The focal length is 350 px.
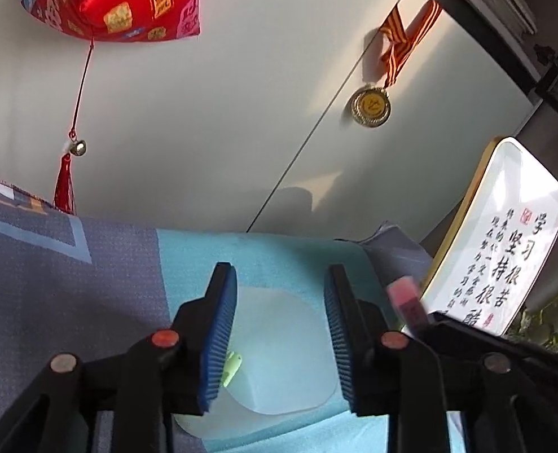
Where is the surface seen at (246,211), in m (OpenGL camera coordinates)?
(-0.058, 0.027, -0.627)

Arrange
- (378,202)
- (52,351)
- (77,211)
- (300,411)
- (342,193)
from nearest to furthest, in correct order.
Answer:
(300,411)
(52,351)
(77,211)
(342,193)
(378,202)

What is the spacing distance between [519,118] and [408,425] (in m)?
0.861

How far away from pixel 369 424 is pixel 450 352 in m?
0.187

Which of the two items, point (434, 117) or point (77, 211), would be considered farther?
point (434, 117)

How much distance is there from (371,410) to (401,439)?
0.021 metres

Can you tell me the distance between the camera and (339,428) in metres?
0.243

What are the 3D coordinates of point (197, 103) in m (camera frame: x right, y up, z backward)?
(-0.110, 0.161, -0.431)

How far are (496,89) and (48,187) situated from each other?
2.750ft

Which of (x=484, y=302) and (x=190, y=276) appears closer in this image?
(x=190, y=276)

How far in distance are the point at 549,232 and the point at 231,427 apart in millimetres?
407

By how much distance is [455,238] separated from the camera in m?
0.293

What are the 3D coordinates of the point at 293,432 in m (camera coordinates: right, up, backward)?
(0.010, -0.154, -0.225)

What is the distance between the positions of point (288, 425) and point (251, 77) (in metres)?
0.397

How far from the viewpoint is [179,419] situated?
18.5 cm

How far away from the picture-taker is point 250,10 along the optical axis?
350 mm

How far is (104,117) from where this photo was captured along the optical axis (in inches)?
15.81

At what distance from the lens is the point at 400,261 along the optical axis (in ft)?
1.457

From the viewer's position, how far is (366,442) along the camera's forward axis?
24.2 cm

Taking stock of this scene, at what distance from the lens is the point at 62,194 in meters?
0.345

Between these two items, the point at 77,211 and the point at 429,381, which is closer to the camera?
the point at 429,381

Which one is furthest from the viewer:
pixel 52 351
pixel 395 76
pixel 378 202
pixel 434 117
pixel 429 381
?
pixel 378 202

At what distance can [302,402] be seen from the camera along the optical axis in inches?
6.51
